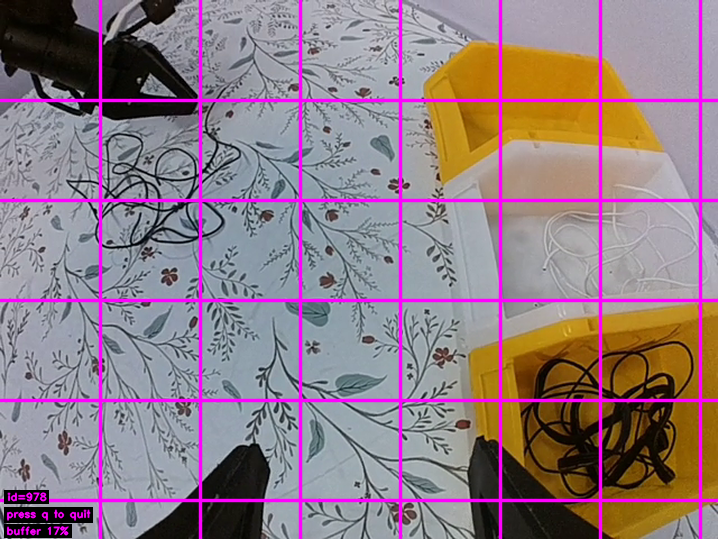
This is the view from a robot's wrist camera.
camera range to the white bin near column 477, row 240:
24 centimeters
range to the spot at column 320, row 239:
29 centimeters
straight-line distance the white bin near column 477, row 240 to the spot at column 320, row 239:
12 centimeters
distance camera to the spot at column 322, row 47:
41 centimeters
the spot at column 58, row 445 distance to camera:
22 centimeters
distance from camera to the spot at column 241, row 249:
29 centimeters
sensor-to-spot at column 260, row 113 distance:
36 centimeters
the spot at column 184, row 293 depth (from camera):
27 centimeters
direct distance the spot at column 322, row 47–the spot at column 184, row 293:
32 centimeters
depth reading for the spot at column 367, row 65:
38 centimeters
